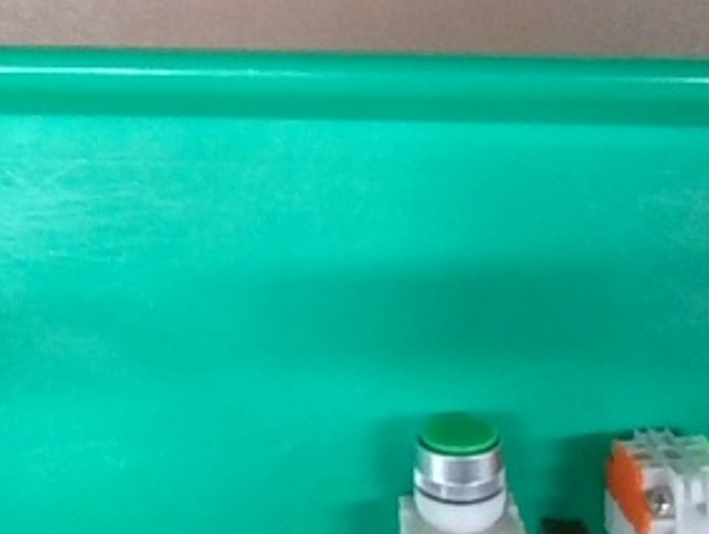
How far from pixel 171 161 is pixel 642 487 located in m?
0.171

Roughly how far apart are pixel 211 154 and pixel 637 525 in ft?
0.554

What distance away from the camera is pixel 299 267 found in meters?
0.304

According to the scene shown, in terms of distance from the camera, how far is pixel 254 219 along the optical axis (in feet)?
0.983

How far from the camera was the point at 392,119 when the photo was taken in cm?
29.2

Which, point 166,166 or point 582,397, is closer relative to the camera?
point 166,166

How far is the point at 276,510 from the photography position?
32.6cm

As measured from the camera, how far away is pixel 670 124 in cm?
29.4

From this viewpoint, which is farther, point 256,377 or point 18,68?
point 256,377

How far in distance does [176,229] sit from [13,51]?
73 millimetres

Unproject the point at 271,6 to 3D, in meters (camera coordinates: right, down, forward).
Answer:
(-0.025, -0.077, 0.283)

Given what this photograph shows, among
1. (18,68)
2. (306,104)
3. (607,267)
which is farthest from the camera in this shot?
(607,267)

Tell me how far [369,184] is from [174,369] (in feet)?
0.284

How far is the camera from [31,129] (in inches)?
11.38

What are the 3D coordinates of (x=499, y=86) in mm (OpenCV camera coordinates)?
(40, -50, 267)

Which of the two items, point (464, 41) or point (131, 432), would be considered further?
point (131, 432)

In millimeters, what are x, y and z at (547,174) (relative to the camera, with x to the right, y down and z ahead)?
(59, -29, 299)

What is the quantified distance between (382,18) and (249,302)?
0.096m

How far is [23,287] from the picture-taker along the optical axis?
0.993 ft

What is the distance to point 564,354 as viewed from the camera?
315mm

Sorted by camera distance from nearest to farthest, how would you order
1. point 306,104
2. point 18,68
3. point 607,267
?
point 18,68, point 306,104, point 607,267

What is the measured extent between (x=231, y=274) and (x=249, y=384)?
0.121 ft

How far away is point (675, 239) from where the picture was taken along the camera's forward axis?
12.05 inches
